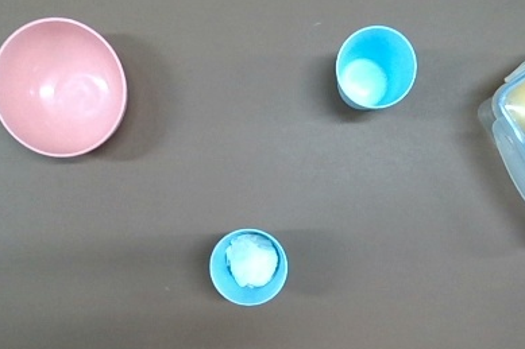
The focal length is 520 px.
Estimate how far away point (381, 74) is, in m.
0.57
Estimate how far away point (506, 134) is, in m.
0.51
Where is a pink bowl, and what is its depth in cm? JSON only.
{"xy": [60, 82], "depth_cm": 55.1}
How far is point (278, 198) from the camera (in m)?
0.59
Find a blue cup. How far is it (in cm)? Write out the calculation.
Location: (377, 62)
Endpoints: (376, 26), (376, 108)
Size in pixels = 108 - 26 = 82 px
Real size ~ 8.8 cm
Depth = focal length * real size / size in pixels = 520 * 8.8 / 82 = 55.8 cm
